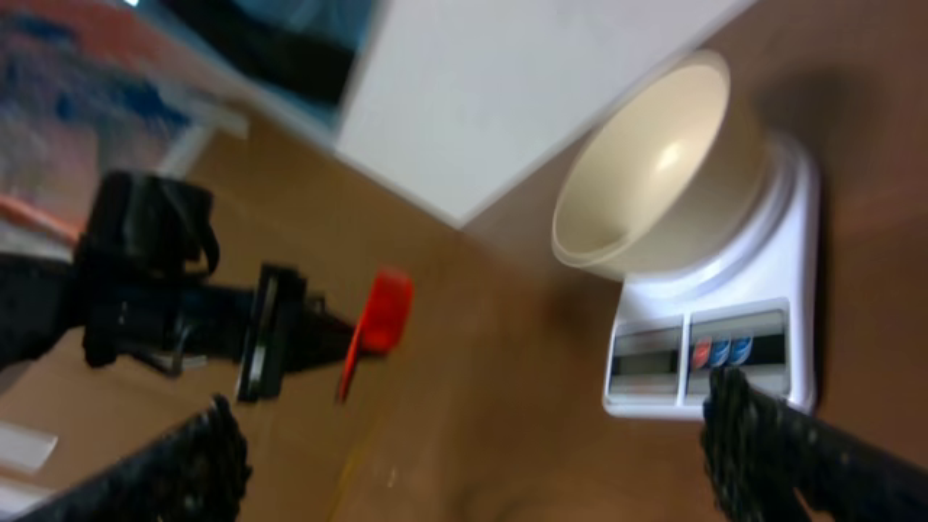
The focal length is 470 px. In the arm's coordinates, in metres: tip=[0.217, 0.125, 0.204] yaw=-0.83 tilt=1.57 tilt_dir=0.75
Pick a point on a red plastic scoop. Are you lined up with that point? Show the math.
Red plastic scoop: pixel (379, 331)
Where the gripper would land, going straight down: below the picture
Error right in the picture: about -0.137 m
Error up in the picture: about 0.223 m
Picture right, in the arm's axes = (cos(yaw), sin(yaw)) = (cos(-0.83), sin(-0.83)) = (0.675, -0.738)
Picture up, in the arm's axes = (-sin(yaw), cos(yaw)) = (0.738, 0.675)
Move = error right * picture right + error up * picture up = -0.137 * (0.675, -0.738) + 0.223 * (0.738, 0.675) = (0.072, 0.252) m
New position = tip + move = (0.217, 0.125) + (0.072, 0.252) = (0.289, 0.377) m
Length of the move = sqrt(0.072^2 + 0.252^2) = 0.262 m
Lined up (within 0.02 m)? 0.262 >= 0.02, so no
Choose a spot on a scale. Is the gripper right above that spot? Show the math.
Scale: pixel (714, 316)
Where the gripper would land, going straight down: below the picture
Error right in the picture: about 0.018 m
Error up in the picture: about 0.190 m
Picture right, in the arm's axes = (cos(yaw), sin(yaw)) = (cos(-0.83), sin(-0.83)) = (0.675, -0.738)
Picture up, in the arm's axes = (-sin(yaw), cos(yaw)) = (0.738, 0.675)
Move = error right * picture right + error up * picture up = 0.018 * (0.675, -0.738) + 0.190 * (0.738, 0.675) = (0.152, 0.115) m
New position = tip + move = (0.217, 0.125) + (0.152, 0.115) = (0.369, 0.240) m
Length of the move = sqrt(0.152^2 + 0.115^2) = 0.191 m
Lined up (within 0.02 m)? 0.191 >= 0.02, so no
